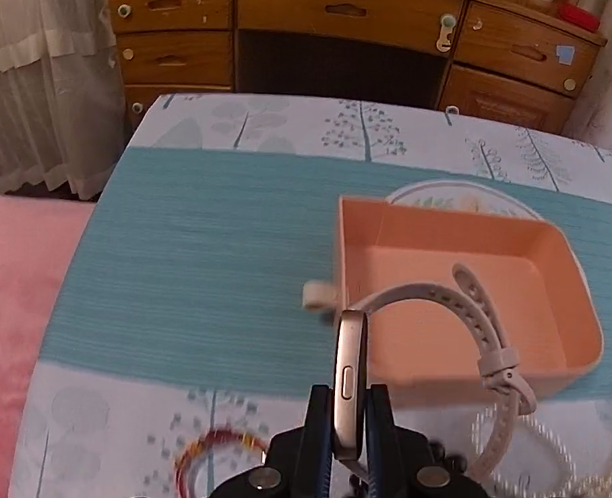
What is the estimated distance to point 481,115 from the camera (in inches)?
36.44

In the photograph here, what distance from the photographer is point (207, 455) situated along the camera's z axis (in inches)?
8.48

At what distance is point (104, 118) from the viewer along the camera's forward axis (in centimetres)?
106.9

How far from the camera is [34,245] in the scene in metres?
0.470

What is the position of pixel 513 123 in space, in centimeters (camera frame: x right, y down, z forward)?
(51.2, -32.9, 91.9)

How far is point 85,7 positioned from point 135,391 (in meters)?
1.074

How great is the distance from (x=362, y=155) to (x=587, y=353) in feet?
0.880

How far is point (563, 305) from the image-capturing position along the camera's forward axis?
26.7cm

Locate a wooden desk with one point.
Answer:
(355, 28)

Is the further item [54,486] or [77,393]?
[77,393]

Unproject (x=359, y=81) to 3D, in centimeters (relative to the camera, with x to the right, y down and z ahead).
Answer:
(12.1, -40.5, 94.0)

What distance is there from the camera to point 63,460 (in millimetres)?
203

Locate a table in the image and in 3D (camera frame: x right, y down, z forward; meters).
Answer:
(106, 399), at (-0.131, 0.093, 0.232)

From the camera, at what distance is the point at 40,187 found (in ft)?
3.952

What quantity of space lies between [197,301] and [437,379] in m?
0.169

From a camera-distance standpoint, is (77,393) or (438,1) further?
(438,1)

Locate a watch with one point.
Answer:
[352, 386]

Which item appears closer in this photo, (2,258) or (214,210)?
(214,210)

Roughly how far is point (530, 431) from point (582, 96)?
938 mm

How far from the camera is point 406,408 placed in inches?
9.30
